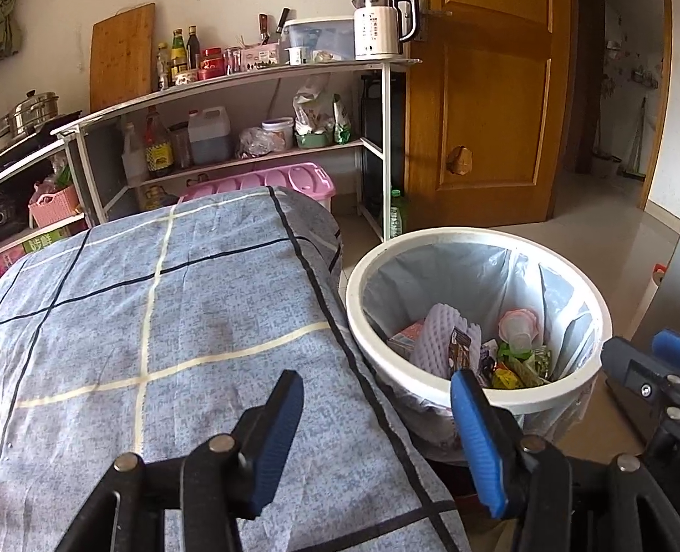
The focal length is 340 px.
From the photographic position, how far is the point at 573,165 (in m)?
2.184

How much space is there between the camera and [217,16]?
1.010m

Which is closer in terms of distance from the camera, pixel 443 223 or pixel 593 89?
pixel 443 223

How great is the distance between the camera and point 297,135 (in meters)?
1.241

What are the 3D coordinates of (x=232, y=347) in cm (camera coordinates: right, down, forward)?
(-8.4, 5.4, 25.1)

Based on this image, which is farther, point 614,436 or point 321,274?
point 614,436

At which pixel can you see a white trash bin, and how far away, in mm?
(597, 313), 240 mm

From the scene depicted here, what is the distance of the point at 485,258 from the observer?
36.8 centimetres

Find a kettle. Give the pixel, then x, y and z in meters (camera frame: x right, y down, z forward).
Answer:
(380, 25), at (0.096, -0.727, 0.786)

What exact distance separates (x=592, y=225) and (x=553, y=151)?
542 millimetres

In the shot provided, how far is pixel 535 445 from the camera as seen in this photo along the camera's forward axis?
2.64 inches

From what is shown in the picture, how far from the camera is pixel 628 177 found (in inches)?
90.62

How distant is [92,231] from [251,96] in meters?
1.019

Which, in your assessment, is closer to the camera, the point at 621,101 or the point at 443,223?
the point at 443,223

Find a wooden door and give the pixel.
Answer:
[491,64]

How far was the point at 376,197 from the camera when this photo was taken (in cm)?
137.9

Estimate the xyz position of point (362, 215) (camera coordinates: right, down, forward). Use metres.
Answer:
(0.100, -0.276, 1.547)

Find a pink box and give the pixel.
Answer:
[280,183]

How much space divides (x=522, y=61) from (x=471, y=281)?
1.212m

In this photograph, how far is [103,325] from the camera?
0.274m

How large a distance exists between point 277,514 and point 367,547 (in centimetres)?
4.9

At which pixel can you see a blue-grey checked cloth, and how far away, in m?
(158, 330), 0.267 m
